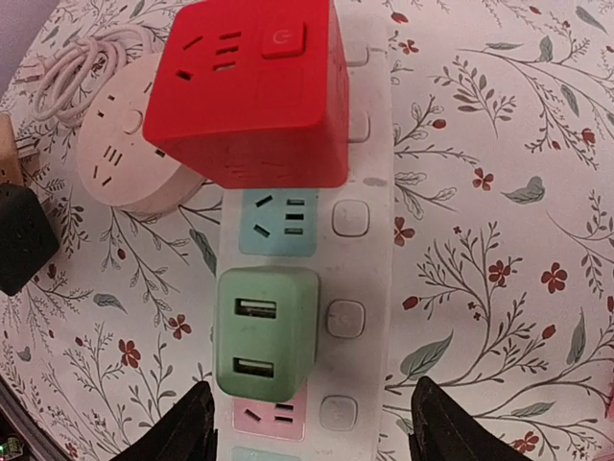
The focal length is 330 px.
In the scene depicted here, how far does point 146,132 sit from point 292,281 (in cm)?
6.4

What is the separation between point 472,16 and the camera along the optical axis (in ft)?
0.56

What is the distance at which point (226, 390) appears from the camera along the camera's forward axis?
0.09 m

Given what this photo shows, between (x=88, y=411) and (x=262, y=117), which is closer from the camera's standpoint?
(x=262, y=117)

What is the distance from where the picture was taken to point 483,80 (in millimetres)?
163

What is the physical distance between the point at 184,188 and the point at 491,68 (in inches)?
7.76

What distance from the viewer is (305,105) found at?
0.08 meters

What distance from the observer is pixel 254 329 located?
0.09m

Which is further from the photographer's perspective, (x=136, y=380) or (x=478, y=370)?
(x=136, y=380)

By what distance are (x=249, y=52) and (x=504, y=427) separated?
20.9 centimetres

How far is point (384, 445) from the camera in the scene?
14.5 cm

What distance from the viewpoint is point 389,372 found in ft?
0.50

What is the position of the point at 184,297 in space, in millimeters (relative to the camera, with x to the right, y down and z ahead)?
(-71, 39, 175)

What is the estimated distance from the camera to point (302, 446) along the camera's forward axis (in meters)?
0.12

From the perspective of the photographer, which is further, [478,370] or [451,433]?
[478,370]

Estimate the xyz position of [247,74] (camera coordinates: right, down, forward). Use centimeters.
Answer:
(-1.7, -4.4, 8.6)

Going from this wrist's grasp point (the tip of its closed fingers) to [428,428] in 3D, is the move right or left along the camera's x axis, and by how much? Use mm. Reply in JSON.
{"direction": "right", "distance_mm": 33}

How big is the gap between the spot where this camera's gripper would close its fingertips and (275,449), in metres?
0.06

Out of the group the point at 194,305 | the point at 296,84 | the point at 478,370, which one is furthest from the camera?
the point at 194,305

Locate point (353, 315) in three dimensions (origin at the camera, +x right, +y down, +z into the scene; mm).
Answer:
(18, 35, 129)

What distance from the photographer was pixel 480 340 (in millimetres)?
145

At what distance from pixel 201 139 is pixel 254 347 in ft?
0.20

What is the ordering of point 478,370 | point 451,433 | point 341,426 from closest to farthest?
point 451,433 → point 341,426 → point 478,370

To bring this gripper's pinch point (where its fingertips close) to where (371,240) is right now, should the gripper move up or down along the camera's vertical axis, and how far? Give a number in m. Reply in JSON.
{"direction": "up", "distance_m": 0.048}

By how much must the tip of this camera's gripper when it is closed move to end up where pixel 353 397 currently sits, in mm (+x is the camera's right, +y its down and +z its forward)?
(18, 18, 31)

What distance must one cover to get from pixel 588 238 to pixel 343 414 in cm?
16.3

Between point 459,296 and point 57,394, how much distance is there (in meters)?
0.29
